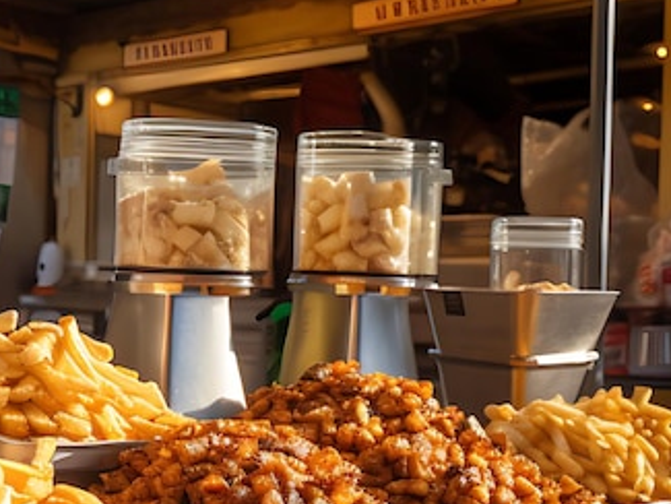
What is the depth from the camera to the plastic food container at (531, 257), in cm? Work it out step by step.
Edges: (489, 253), (583, 253)
Real size parallel to the image plane ≈ 28.1 cm
Apparent size = 583 - 489 = 94 px
Focal length ≈ 1200 px
Depth = focal length · real size / apparent size = 1200 · 28.1 / 94 = 358.7 cm
